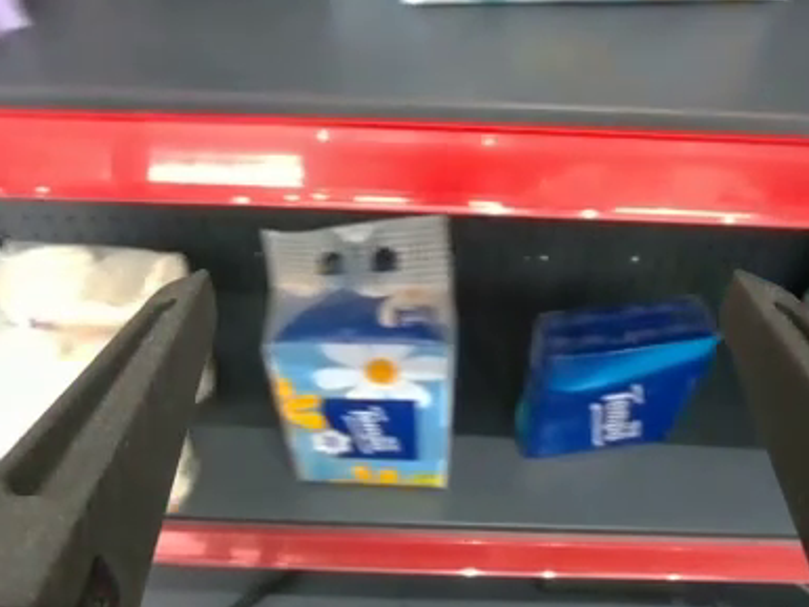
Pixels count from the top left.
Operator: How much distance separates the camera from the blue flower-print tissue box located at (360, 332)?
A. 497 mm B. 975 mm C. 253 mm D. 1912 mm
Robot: A.
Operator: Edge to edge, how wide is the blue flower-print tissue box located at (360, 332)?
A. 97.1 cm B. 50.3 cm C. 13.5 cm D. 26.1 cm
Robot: C.
